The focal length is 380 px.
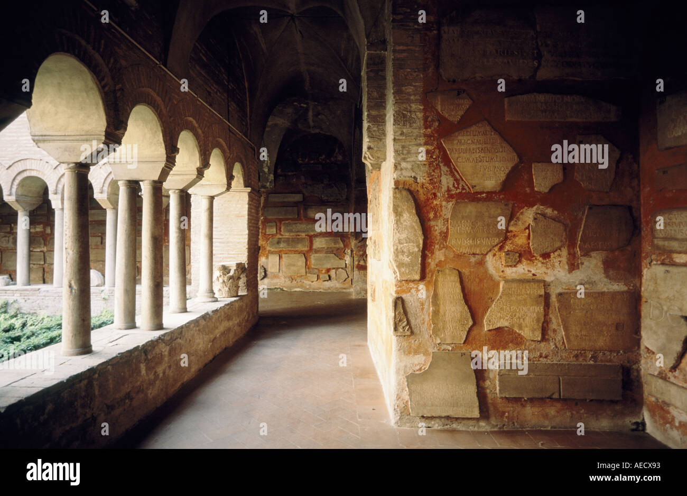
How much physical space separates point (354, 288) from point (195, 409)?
28.2 ft

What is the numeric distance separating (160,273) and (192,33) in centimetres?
315

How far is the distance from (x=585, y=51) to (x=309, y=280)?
36.4 feet

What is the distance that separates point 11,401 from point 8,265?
572 inches

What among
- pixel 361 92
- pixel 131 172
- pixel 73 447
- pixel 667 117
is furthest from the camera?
pixel 361 92

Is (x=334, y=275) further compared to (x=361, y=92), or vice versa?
(x=334, y=275)

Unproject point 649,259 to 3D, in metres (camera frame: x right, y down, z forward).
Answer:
(2.83, 0.11, 3.50)

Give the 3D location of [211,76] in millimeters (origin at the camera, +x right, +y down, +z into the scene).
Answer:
(-2058, -2677, 5891)

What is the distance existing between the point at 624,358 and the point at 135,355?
470 centimetres

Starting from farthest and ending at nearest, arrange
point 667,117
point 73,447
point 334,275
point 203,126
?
point 334,275, point 203,126, point 667,117, point 73,447

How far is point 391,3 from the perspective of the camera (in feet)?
11.9

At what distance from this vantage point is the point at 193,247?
7.51 m

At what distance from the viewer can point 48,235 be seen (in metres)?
13.3

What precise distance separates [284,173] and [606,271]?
454 inches

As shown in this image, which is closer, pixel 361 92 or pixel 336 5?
pixel 336 5

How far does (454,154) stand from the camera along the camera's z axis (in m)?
3.63

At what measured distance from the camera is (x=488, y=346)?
363cm

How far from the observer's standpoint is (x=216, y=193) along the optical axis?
6.86 metres

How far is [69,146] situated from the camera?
3.42m

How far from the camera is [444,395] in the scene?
3557 mm

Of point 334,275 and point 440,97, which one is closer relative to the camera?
point 440,97

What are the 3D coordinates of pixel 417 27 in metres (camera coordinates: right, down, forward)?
(0.71, -2.12, 3.62)

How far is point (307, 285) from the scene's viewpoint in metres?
13.7
